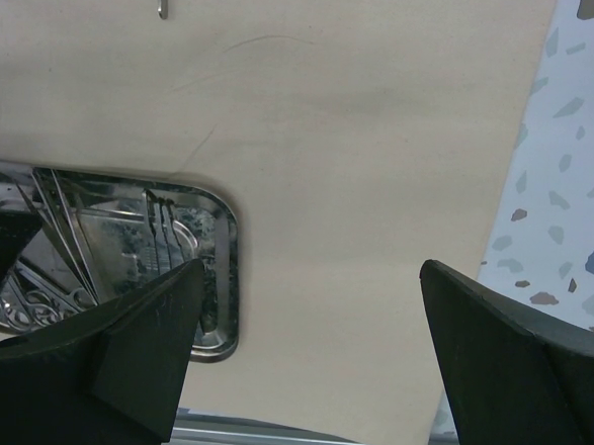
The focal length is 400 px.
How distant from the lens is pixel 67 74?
0.886ft

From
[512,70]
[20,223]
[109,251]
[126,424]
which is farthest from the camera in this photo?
[109,251]

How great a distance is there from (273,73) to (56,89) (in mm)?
151

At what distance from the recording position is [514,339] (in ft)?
0.258

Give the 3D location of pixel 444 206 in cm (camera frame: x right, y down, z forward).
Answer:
(10.3, -1.1, 27.3)

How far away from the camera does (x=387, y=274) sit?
301mm

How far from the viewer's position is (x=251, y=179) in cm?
28.3

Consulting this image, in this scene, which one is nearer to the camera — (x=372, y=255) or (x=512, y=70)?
(x=512, y=70)

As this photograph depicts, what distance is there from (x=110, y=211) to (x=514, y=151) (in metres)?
0.292

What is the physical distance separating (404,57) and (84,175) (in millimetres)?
238

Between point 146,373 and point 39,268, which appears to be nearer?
point 146,373

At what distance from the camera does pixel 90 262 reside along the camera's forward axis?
33.1 centimetres

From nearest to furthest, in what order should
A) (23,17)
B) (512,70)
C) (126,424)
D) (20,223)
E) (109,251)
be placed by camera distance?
(126,424), (512,70), (23,17), (20,223), (109,251)

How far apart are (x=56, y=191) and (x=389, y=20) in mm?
267

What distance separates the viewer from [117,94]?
27.1cm

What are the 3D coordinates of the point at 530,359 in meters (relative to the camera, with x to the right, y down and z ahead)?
(0.044, 0.026, 0.073)

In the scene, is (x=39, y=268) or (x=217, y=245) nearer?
(x=217, y=245)

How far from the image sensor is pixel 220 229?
0.300 meters

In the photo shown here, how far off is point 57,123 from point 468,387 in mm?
303

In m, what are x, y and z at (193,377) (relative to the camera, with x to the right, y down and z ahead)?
(-0.095, 0.143, 0.371)

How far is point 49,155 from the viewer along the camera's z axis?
296 mm

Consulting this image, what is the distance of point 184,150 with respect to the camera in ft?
0.921

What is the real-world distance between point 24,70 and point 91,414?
0.917 ft
